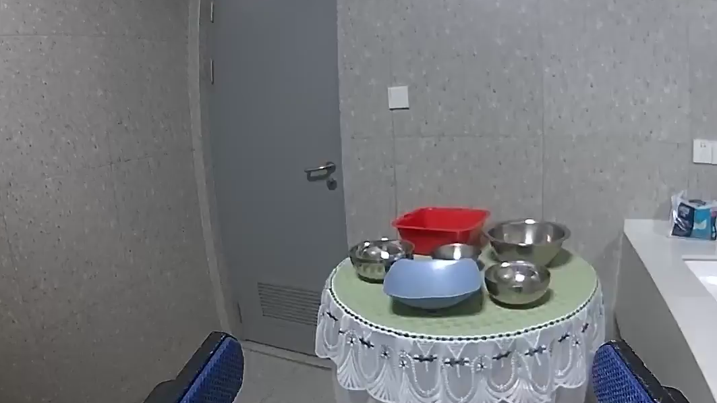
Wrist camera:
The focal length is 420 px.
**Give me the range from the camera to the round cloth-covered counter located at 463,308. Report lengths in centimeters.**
73.3

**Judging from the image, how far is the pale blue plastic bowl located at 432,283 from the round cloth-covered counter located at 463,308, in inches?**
2.8

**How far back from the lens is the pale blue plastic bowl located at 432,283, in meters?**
0.739

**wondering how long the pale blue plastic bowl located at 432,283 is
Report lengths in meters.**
0.176

